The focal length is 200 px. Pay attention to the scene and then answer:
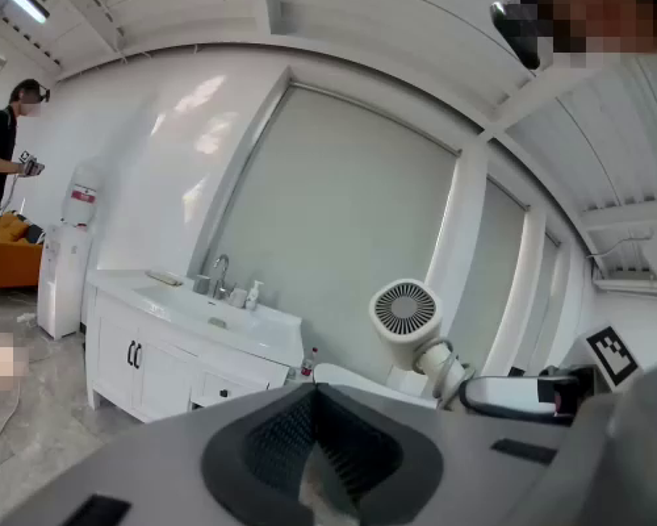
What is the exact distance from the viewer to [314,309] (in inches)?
50.98

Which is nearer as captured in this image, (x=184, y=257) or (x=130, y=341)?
(x=130, y=341)

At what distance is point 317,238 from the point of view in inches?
52.83

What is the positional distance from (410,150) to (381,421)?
1.898m

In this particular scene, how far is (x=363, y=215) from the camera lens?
4.619ft

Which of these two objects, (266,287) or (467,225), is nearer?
(266,287)

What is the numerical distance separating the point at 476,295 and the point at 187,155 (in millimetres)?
2427

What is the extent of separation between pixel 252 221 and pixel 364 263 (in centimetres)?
81.8

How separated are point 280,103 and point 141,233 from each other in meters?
1.459

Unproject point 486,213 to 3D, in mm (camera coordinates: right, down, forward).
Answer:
(1409, -468, 1535)

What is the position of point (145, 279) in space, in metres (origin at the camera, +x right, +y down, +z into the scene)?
(-0.981, 0.062, 0.815)

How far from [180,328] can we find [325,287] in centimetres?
90.1

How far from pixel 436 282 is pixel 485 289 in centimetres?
58.4

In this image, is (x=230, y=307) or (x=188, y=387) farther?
(x=230, y=307)

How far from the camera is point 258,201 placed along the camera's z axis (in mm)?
1303

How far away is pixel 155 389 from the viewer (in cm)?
55.2

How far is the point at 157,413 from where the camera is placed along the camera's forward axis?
540 millimetres

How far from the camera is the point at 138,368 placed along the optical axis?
21.49 inches

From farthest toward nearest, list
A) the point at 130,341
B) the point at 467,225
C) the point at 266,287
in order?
the point at 467,225 → the point at 266,287 → the point at 130,341

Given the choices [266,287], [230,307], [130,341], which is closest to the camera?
[130,341]

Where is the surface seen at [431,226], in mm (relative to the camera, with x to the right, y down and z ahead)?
(811, -295, 1493)

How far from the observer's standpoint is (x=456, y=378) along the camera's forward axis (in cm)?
13.8

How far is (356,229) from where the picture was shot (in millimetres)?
1390
